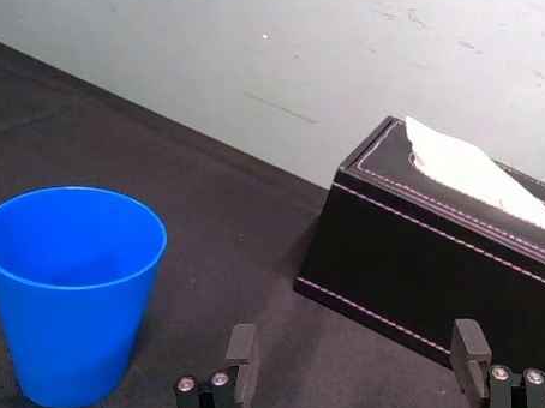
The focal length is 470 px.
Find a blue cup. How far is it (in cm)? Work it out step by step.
Position in the image: (71, 255)
Edges: (56, 188), (116, 387)
Size in pixels = sqrt((116 - 56)**2 + (387 - 188)**2) = 208 px
Physical size ~ 9.2 cm
Distance from the camera = focal length * physical size / size in pixels = 470 * 9.2 / 208 = 20.8 cm
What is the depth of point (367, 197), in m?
0.263
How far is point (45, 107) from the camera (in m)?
0.407
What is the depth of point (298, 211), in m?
0.393
